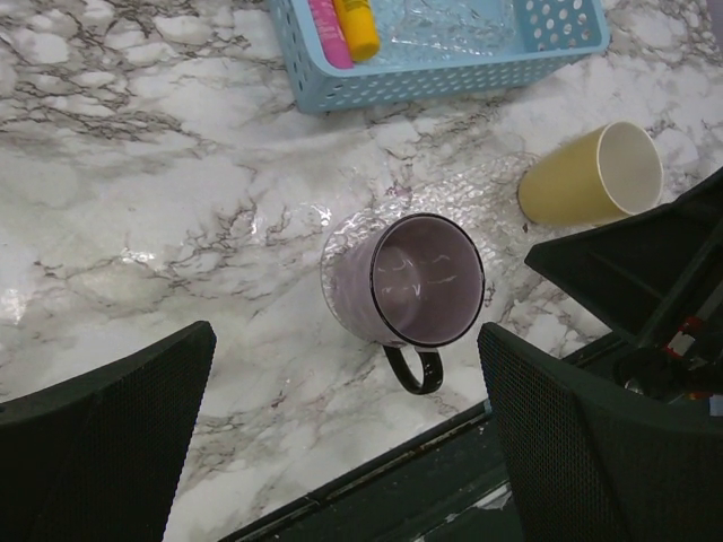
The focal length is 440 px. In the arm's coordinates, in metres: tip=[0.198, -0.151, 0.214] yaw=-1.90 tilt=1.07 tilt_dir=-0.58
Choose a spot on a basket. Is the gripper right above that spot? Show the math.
Basket: pixel (558, 31)
Spot straight below the gripper: (247, 336)
Error right in the image: about 0.276 m
Error up in the image: about 0.295 m
Image right, in the arm's axes = (cos(yaw), sin(yaw)) = (cos(-1.90), sin(-1.90)) = (-0.323, -0.946)
Image up, in the arm's axes = (-sin(yaw), cos(yaw)) = (0.946, -0.323)
Move = error right * image right + error up * image up = 0.276 * (-0.323, -0.946) + 0.295 * (0.946, -0.323) = (0.190, -0.356) m
Goal = tip + move = (0.198, -0.151) + (0.190, -0.356) = (0.388, -0.507) m
Distance to move = sqrt(0.190^2 + (-0.356)^2) = 0.404 m
Lined up (within 0.02 m)? 0.404 >= 0.02, so no
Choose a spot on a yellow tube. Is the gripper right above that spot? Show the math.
Yellow tube: pixel (355, 16)
Spot straight below the gripper: (247, 336)
Error right in the image: about 0.068 m
Error up in the image: about 0.256 m
Image right, in the arm's axes = (cos(yaw), sin(yaw)) = (cos(-1.90), sin(-1.90)) = (-0.323, -0.946)
Image up, in the arm's axes = (-sin(yaw), cos(yaw)) = (0.946, -0.323)
Move = error right * image right + error up * image up = 0.068 * (-0.323, -0.946) + 0.256 * (0.946, -0.323) = (0.220, -0.147) m
Goal = tip + move = (0.198, -0.151) + (0.220, -0.147) = (0.418, -0.298) m
Distance to move = sqrt(0.220^2 + (-0.147)^2) = 0.265 m
Lined up (within 0.02 m)? 0.265 >= 0.02, so no
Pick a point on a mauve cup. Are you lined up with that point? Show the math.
Mauve cup: pixel (410, 282)
Spot straight below the gripper: (247, 336)
Error right in the image: about 0.128 m
Error up in the image: about 0.045 m
Image right, in the arm's axes = (cos(yaw), sin(yaw)) = (cos(-1.90), sin(-1.90)) = (-0.323, -0.946)
Image up, in the arm's axes = (-sin(yaw), cos(yaw)) = (0.946, -0.323)
Move = error right * image right + error up * image up = 0.128 * (-0.323, -0.946) + 0.045 * (0.946, -0.323) = (0.001, -0.136) m
Goal = tip + move = (0.198, -0.151) + (0.001, -0.136) = (0.199, -0.287) m
Distance to move = sqrt(0.001^2 + (-0.136)^2) = 0.136 m
Lined up (within 0.02 m)? 0.136 >= 0.02, so no
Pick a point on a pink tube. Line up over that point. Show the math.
Pink tube: pixel (334, 47)
Spot straight below the gripper: (247, 336)
Error right in the image: about 0.054 m
Error up in the image: about 0.227 m
Image right, in the arm's axes = (cos(yaw), sin(yaw)) = (cos(-1.90), sin(-1.90)) = (-0.323, -0.946)
Image up, in the arm's axes = (-sin(yaw), cos(yaw)) = (0.946, -0.323)
Move = error right * image right + error up * image up = 0.054 * (-0.323, -0.946) + 0.227 * (0.946, -0.323) = (0.197, -0.124) m
Goal = tip + move = (0.198, -0.151) + (0.197, -0.124) = (0.395, -0.275) m
Distance to move = sqrt(0.197^2 + (-0.124)^2) = 0.233 m
Lined up already (within 0.02 m)? 0.233 >= 0.02, so no
